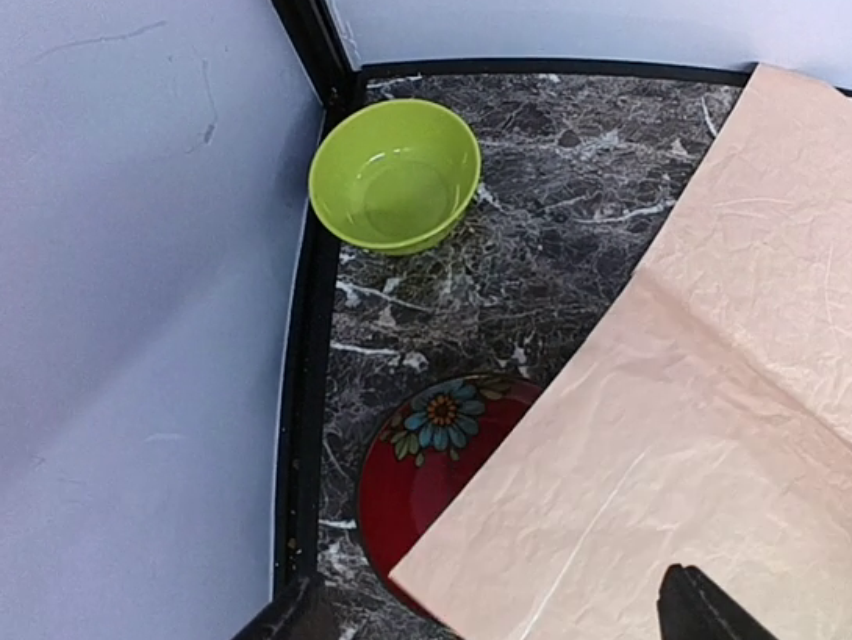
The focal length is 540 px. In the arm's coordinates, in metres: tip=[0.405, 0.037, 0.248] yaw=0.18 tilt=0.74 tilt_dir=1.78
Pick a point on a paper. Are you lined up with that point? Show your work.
Paper: pixel (773, 420)
Going straight down, the gripper lands at: (511, 523)
Gap right in the image ~ 0.177 m
Gap up in the image ~ 0.053 m
Image right, in the arm's axes = (cos(yaw), sin(yaw)) = (cos(0.18), sin(0.18)) = (0.984, 0.179)
Image up, in the arm's axes = (-sin(yaw), cos(yaw)) = (-0.179, 0.984)
Move = gap right * image right + gap up * image up = 0.177 * (0.984, 0.179) + 0.053 * (-0.179, 0.984) = (0.165, 0.084) m
Target = tip + move = (0.405, 0.037) + (0.165, 0.084) = (0.570, 0.121) m
Distance to move = sqrt(0.165**2 + 0.084**2) = 0.185 m
Lined up (within 0.02 m)? 0.185 >= 0.02, so no
